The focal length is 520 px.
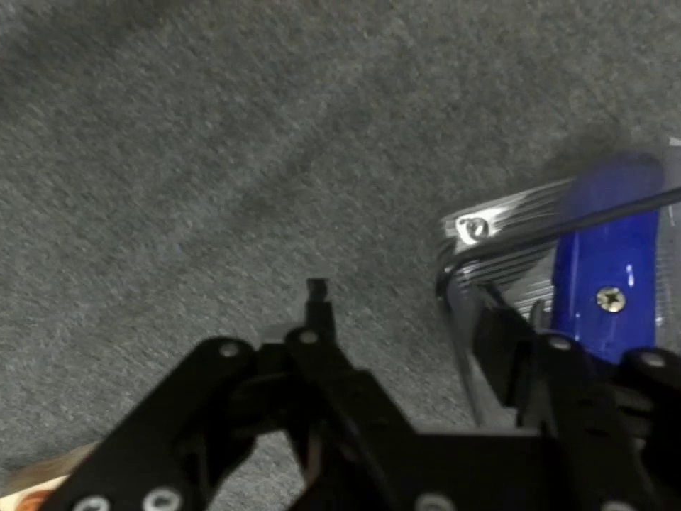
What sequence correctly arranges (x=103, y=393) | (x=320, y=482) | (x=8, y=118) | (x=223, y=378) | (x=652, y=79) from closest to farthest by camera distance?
(x=320, y=482)
(x=223, y=378)
(x=8, y=118)
(x=652, y=79)
(x=103, y=393)

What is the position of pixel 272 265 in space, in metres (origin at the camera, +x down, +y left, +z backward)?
(0.004, 0.028, -0.215)

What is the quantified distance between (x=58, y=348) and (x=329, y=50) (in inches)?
6.54

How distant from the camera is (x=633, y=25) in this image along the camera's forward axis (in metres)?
0.197

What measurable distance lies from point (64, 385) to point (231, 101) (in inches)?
5.69

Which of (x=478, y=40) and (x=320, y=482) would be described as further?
(x=478, y=40)

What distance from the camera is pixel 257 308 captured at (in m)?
0.221

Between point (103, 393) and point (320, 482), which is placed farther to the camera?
point (103, 393)

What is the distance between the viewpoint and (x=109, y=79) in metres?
0.185

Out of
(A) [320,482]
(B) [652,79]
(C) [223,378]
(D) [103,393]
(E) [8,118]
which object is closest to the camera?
(A) [320,482]

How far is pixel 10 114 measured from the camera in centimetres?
18.4

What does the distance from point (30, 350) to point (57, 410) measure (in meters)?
0.031

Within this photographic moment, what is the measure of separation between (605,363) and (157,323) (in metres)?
0.167

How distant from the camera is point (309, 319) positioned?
5.49 inches

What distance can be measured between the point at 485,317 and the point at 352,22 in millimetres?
112

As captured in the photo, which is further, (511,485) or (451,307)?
(451,307)

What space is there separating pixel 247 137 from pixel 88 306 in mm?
98

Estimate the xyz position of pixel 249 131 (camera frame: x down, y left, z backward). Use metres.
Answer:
(-0.047, 0.035, -0.196)

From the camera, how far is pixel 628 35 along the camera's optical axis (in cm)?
19.8

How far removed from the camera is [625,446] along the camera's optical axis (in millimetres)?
87

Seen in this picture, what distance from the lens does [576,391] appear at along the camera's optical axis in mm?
102

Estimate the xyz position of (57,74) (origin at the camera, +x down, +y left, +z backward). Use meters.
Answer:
(-0.065, 0.102, -0.182)

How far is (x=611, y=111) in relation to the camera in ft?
0.682
